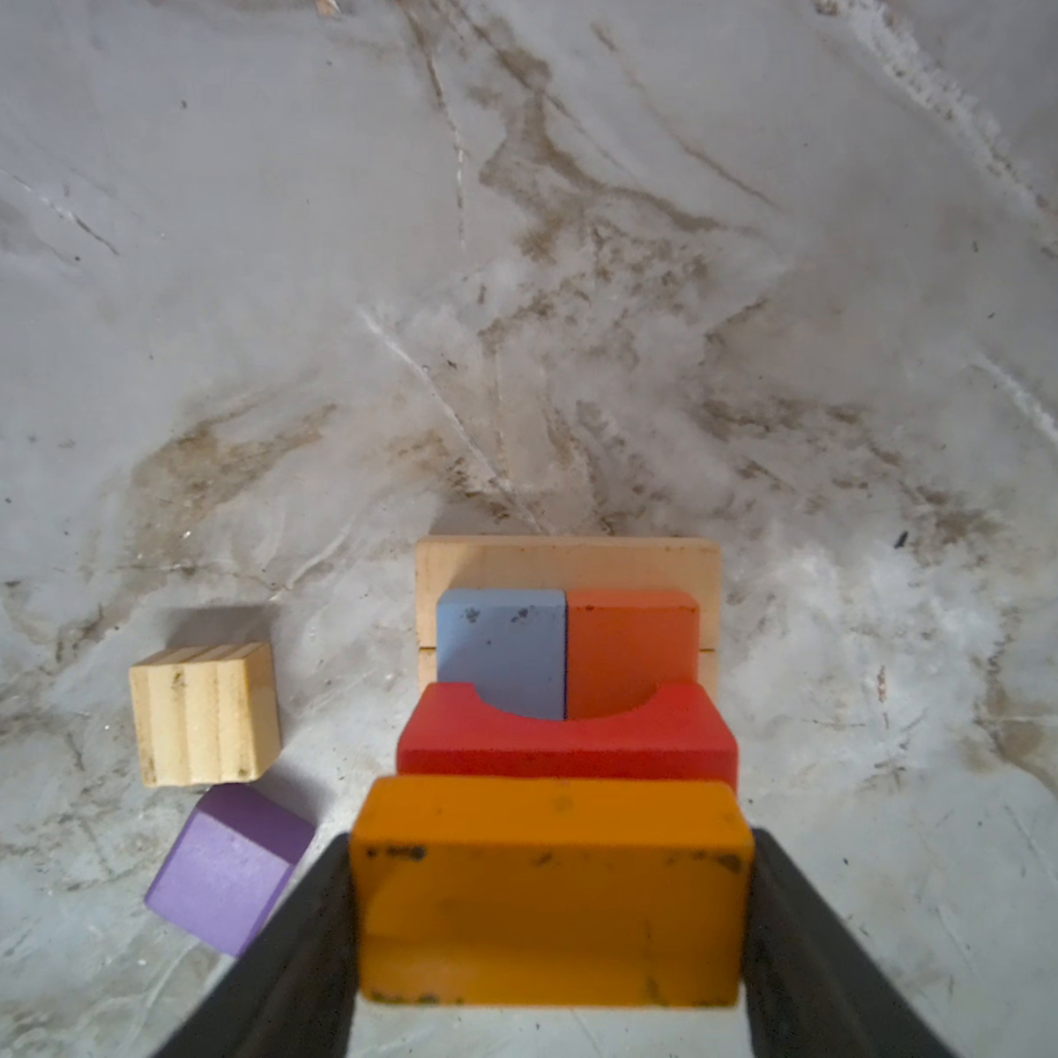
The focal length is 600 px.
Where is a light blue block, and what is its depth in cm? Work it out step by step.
Location: (497, 626)
Edges: (437, 652), (565, 655)
Span in pixels = √((565 - 437)² + (655 - 652)²) = 128 px
Real span ≈ 2.8 cm
Depth = focal length × real span / span in pixels = 600 × 2.8 / 128 = 13.1 cm
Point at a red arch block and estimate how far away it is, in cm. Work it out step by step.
Location: (667, 740)
Edges: (409, 723), (734, 737)
Span in pixels = √((734 - 409)² + (737 - 723)²) = 325 px
Real span ≈ 6.0 cm
Depth = focal length × real span / span in pixels = 600 × 6.0 / 325 = 11.1 cm
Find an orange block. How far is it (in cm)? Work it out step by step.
Location: (632, 633)
Edges: (567, 654), (698, 654)
Span in pixels = 698 - 567 = 131 px
Real span ≈ 2.9 cm
Depth = focal length × real span / span in pixels = 600 × 2.9 / 131 = 13.3 cm
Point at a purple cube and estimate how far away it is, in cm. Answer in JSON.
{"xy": [227, 868], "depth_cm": 15.2}
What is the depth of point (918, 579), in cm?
16.1
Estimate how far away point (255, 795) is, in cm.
16.4
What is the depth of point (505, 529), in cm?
15.8
